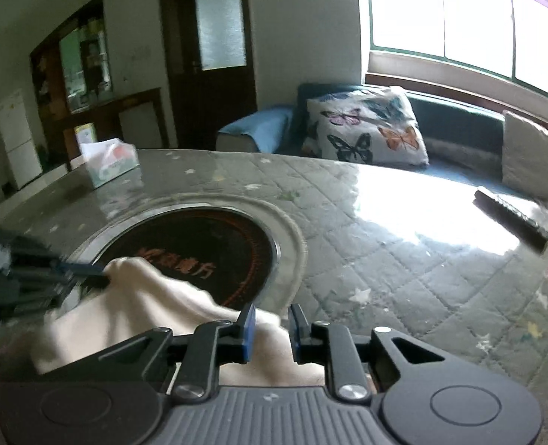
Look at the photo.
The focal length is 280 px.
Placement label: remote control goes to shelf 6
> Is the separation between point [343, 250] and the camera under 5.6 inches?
No
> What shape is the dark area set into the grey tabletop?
Round, like a disc
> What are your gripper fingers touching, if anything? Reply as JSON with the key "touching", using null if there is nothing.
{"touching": "pale cloth"}
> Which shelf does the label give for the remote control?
Shelf 6
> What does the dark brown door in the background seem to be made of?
It seems to be made of wood, with a glass panel in its upper part.
